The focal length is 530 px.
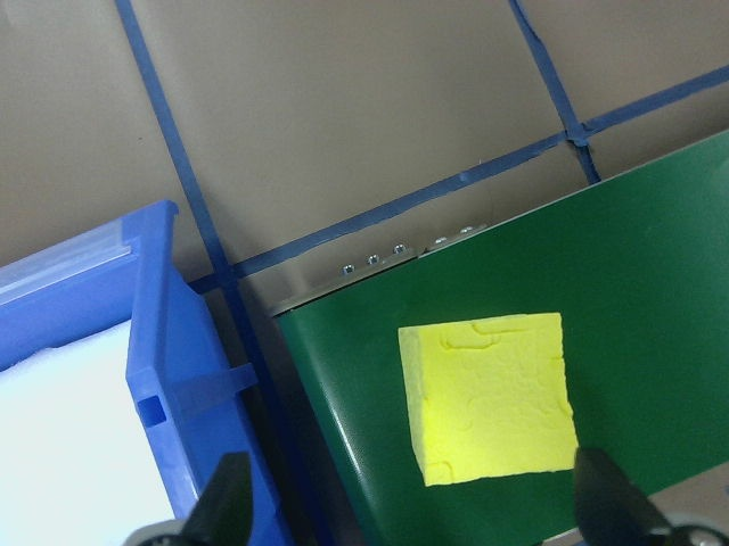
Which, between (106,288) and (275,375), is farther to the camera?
(275,375)

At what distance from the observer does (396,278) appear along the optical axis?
0.26m

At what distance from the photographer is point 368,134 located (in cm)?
34.3

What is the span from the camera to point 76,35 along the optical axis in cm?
35.6

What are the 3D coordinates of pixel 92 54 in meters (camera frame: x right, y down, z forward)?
(-0.186, -0.148, 0.354)

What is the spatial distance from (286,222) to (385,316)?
11.4 cm

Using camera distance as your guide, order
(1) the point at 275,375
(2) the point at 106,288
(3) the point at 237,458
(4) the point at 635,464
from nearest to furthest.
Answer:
(3) the point at 237,458
(4) the point at 635,464
(2) the point at 106,288
(1) the point at 275,375

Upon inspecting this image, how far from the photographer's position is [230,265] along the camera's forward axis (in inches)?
13.29

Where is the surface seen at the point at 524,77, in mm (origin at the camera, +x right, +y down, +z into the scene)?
(101, -127, 342)

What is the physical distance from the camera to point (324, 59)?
1.141ft

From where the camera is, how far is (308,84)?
1.138ft

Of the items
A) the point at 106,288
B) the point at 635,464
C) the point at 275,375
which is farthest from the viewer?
the point at 275,375

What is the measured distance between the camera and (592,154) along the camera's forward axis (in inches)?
13.27

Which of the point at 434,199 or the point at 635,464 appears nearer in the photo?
the point at 635,464

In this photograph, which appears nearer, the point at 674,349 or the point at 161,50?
the point at 674,349

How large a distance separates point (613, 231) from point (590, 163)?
0.303 ft

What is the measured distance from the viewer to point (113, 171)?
1.135 feet

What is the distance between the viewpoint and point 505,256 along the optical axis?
0.26 metres

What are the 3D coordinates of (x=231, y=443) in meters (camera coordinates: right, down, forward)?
(-0.071, 0.088, 0.273)

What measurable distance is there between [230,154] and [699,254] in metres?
0.28

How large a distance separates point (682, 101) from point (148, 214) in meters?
0.33

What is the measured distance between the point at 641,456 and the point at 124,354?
10.99 inches

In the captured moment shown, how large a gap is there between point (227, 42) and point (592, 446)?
12.88 inches
